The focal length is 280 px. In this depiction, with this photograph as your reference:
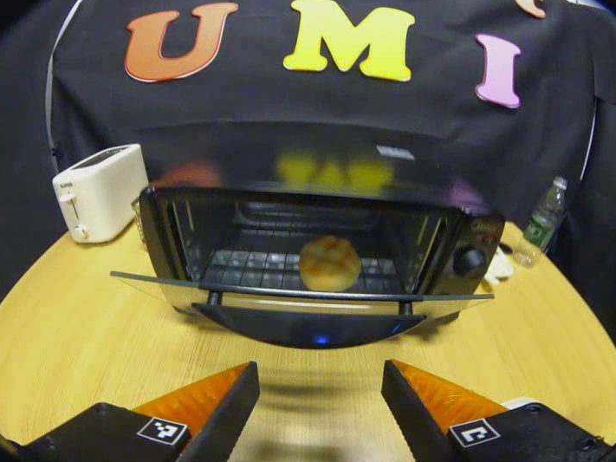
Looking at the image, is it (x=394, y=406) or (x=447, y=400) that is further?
(x=394, y=406)

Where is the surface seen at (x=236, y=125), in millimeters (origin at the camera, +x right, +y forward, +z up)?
(-174, 603, 288)

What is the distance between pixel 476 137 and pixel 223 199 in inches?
28.35

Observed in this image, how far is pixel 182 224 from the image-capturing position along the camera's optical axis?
9.40 inches

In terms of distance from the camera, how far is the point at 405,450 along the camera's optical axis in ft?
0.497

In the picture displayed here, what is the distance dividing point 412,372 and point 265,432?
155mm

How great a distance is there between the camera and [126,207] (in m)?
0.455

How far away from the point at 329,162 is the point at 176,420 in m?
0.258

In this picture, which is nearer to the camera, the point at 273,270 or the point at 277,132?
the point at 273,270

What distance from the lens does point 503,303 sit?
31.8 cm

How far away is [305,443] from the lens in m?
0.164

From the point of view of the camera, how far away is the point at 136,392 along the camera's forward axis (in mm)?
187

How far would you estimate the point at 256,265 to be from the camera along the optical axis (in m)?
0.319

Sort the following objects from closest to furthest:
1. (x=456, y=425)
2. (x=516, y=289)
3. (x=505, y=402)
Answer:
(x=456, y=425)
(x=505, y=402)
(x=516, y=289)

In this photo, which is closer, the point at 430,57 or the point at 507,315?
the point at 507,315

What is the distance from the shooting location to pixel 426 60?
539 mm

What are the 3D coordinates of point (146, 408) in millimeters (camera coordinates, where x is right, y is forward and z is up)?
(-69, 76, -80)

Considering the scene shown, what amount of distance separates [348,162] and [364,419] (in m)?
0.277

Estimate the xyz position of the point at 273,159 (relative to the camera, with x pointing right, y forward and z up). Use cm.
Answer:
(-3.6, 27.2, 8.3)

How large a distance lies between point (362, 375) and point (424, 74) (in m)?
0.742

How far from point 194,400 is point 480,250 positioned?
0.778 feet

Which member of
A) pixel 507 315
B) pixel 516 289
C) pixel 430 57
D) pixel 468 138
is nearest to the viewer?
pixel 507 315

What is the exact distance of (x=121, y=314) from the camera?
27.7 centimetres
